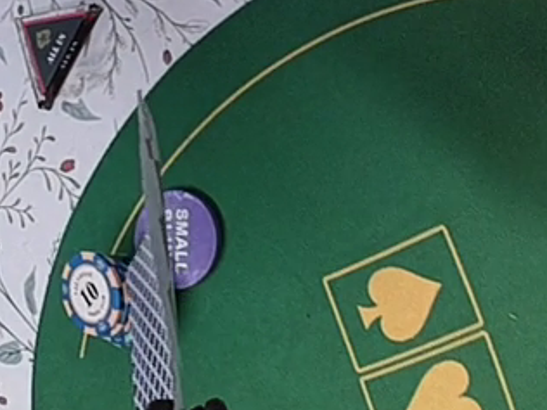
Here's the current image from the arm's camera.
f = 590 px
The distance from the camera to the surface at x=30, y=279 is 0.321 m.
The distance from the camera to the surface at x=463, y=393 is 0.221 m.
The distance from the camera to the surface at x=97, y=113 is 0.306 m.
The distance from the camera to the surface at x=153, y=47 is 0.293 m.
The distance from the camera to the surface at x=253, y=83 is 0.265 m.
The distance from the camera to the surface at x=44, y=236 is 0.317 m.
The z-distance from the camera to the surface at x=319, y=365 is 0.246 m.
